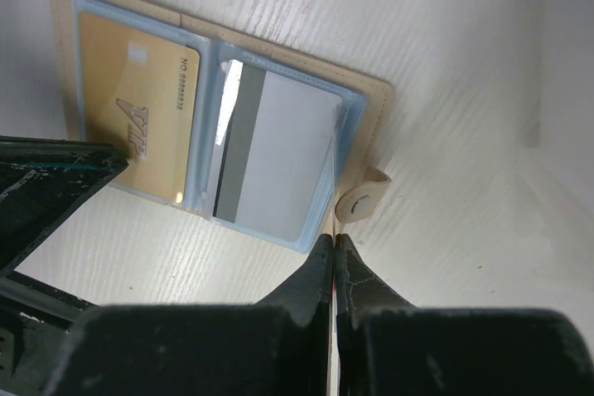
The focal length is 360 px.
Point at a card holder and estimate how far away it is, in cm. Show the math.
Location: (279, 120)
Opposite edges: (62, 71), (364, 174)
Size in the image = sqrt((364 - 62)^2 + (174 - 71)^2) = 319 px
Real size: about 15.6 cm
Distance from the camera = focal length * real size / size in the image = 360 * 15.6 / 319 = 17.6 cm
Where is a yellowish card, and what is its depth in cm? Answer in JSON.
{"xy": [138, 68], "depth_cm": 16.5}
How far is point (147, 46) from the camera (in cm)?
15.9
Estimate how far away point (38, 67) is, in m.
0.18
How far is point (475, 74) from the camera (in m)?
0.16
